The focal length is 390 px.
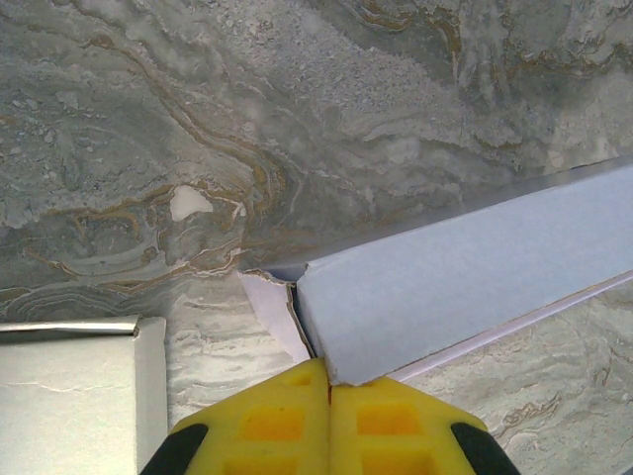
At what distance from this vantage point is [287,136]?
8.80 inches

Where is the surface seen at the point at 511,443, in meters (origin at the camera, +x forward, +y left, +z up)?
(0.272, -0.135, -0.146)

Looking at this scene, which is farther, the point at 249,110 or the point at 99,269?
the point at 249,110

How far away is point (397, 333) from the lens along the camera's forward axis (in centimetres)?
8.5

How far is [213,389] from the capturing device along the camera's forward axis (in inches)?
8.37

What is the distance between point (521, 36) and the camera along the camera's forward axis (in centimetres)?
27.2

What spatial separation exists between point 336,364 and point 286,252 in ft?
0.482

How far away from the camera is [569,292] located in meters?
0.093

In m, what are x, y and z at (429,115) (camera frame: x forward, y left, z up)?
(0.251, -0.070, 0.079)

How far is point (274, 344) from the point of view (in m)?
0.222

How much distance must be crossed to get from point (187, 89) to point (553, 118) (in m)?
0.252

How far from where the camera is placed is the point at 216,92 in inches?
8.34

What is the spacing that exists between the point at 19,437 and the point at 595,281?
0.216 meters

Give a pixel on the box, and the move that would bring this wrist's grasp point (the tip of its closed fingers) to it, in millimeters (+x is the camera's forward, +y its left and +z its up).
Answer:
(445, 287), offset (-1, -28, 23)

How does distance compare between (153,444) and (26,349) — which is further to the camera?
(153,444)

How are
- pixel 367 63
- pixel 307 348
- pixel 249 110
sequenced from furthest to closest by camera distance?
pixel 367 63 → pixel 249 110 → pixel 307 348

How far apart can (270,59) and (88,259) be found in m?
0.145

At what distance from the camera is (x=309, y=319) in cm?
8.9
